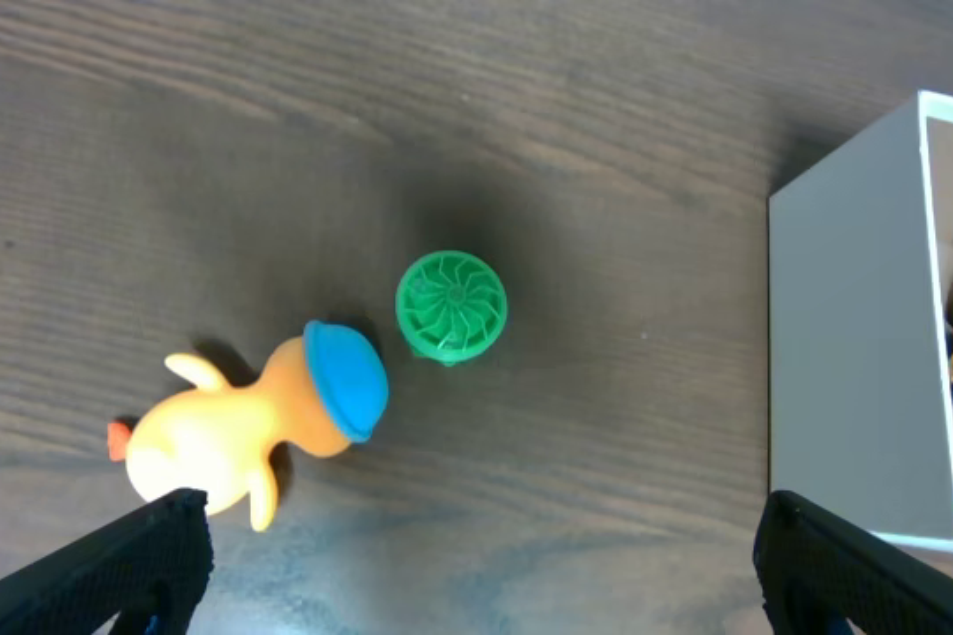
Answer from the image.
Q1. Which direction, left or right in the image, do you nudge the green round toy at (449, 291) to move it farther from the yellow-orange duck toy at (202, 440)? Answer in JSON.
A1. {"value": "right"}

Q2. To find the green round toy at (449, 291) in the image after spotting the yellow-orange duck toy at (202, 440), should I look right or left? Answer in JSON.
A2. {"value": "right"}

